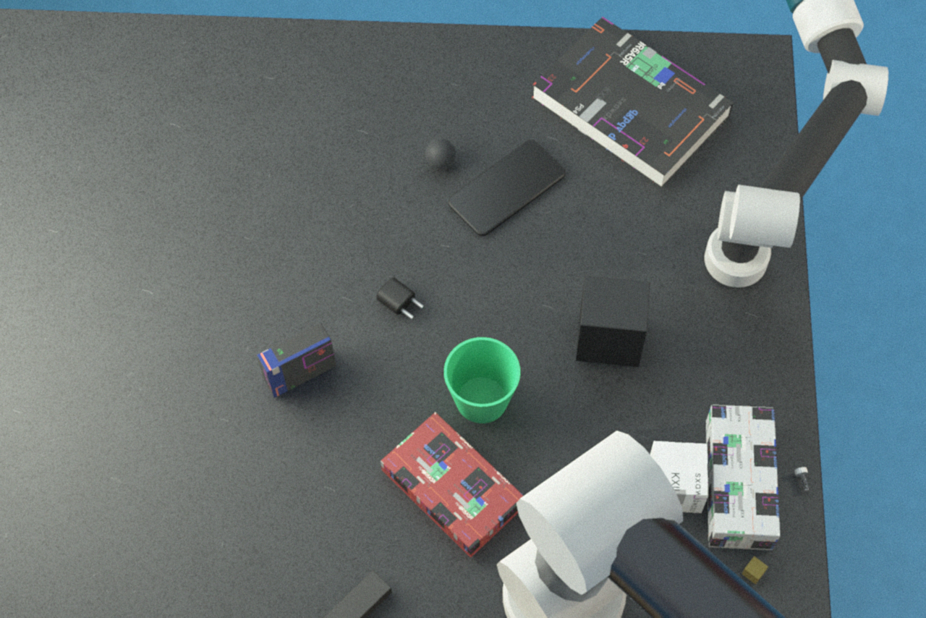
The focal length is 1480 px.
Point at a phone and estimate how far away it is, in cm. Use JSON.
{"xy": [506, 187], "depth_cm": 190.1}
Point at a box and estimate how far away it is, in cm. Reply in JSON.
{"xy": [452, 484], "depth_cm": 169.3}
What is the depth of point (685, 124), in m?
1.92
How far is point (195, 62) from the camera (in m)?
2.01
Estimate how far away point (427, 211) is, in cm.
189.5
